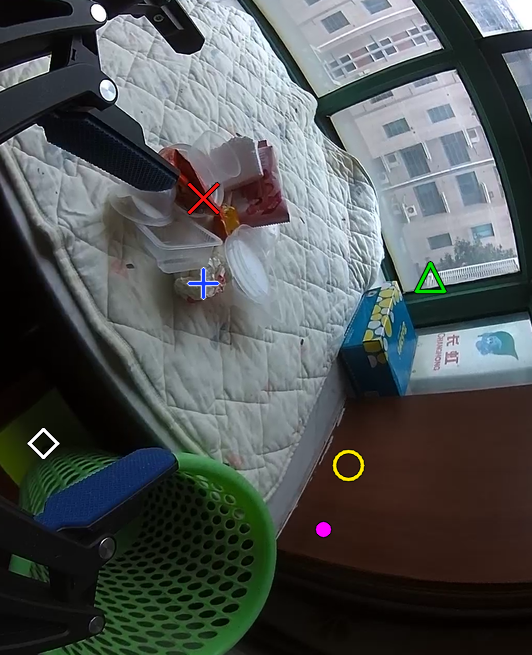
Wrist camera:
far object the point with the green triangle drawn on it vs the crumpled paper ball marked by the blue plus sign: The point with the green triangle drawn on it.
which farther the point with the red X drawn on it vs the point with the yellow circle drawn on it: The point with the yellow circle drawn on it.
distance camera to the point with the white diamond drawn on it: 32.8 centimetres.
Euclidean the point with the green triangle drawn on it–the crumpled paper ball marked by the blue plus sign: 77.5 centimetres.
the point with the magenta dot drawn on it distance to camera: 35.1 centimetres.
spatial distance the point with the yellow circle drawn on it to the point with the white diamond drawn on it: 42.9 centimetres.
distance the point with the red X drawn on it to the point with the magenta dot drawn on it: 41.6 centimetres.
